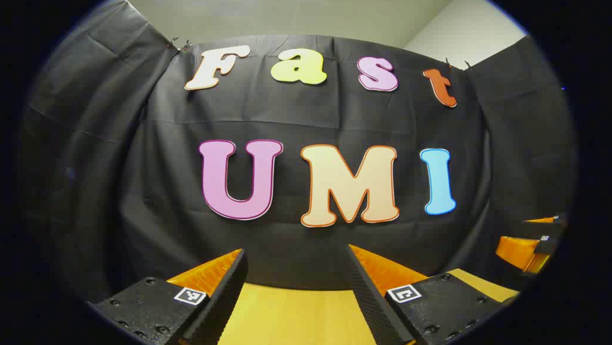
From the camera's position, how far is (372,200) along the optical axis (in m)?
0.600

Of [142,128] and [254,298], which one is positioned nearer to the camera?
[254,298]

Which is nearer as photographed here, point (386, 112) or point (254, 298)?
point (254, 298)

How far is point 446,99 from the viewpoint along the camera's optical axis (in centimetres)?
65.3

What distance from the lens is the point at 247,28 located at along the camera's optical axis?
4.389 feet

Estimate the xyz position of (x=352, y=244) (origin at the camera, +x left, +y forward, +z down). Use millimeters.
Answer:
(-160, 592, 278)

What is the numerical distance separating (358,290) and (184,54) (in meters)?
1.194

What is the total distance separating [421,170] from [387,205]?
19.5cm

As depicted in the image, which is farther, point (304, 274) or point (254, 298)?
point (304, 274)

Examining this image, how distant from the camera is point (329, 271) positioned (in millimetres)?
587

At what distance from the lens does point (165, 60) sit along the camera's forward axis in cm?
61.2

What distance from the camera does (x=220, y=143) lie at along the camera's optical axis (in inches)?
23.40

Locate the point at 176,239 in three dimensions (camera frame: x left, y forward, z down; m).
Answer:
(0.489, 0.560, 0.299)

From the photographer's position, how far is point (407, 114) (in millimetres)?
636

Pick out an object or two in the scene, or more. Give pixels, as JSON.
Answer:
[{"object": "desktop", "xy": [284, 322]}]

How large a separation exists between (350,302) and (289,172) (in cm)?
54.4

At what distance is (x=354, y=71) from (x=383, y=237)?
2.451 feet

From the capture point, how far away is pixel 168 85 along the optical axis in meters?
0.611
